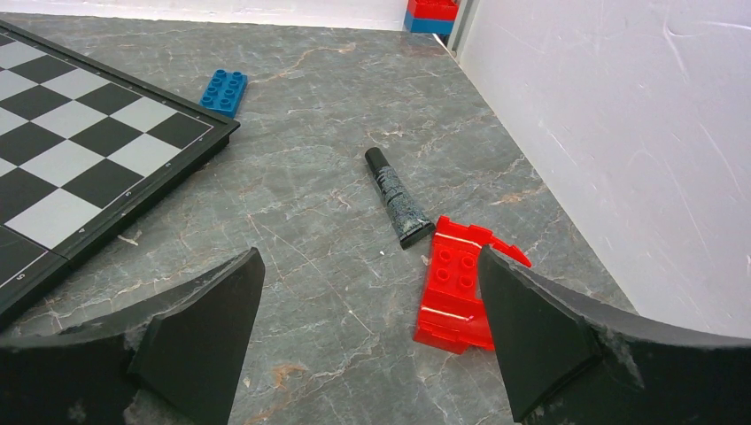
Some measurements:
Please check if the fingers are aligned to the black tube within 5 centimeters.
no
How far is the blue brick at <222, 93> from the end effector fingertips? Round it.
approx. 29 centimeters
